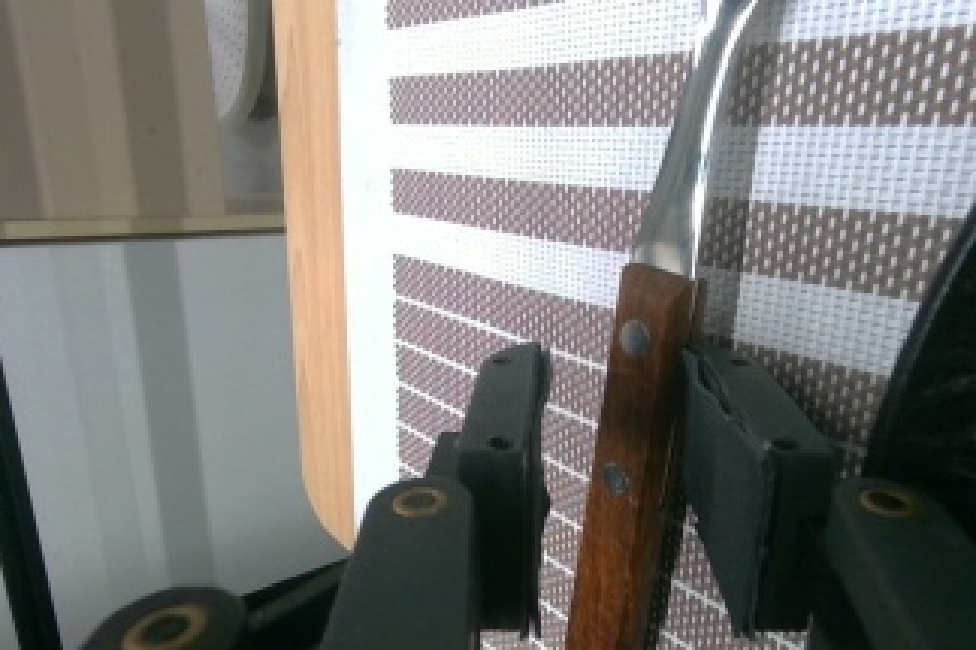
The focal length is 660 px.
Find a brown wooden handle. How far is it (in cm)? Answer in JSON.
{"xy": [633, 476], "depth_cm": 10.1}
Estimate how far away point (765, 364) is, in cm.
10.2
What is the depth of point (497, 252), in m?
0.151
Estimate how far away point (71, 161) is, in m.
0.976
